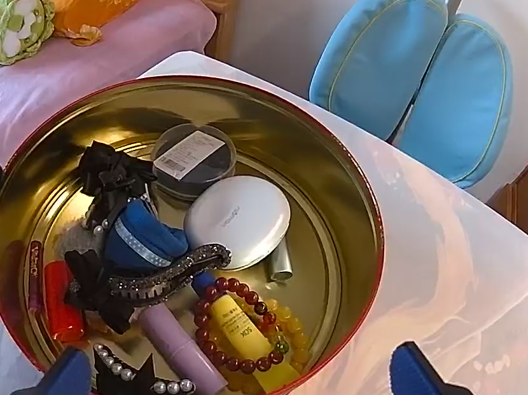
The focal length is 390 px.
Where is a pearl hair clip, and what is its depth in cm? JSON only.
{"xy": [138, 377], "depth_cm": 22.5}
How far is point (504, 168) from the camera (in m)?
1.060
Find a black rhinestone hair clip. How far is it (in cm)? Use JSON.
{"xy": [170, 279], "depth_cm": 25.1}
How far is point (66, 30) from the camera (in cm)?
81.8
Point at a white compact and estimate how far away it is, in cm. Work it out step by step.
Pixel: (240, 221)
Edges: (200, 195), (280, 244)
Size in pixels = √((280 − 200)² + (244 − 195)²) = 94 px
Real size ≈ 7.5 cm
Distance from the camera = focal length × real size ÷ size in pixels = 390 × 7.5 ÷ 94 = 31.1 cm
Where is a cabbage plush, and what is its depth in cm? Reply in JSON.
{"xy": [4, 21], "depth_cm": 68.7}
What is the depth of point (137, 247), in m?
0.255
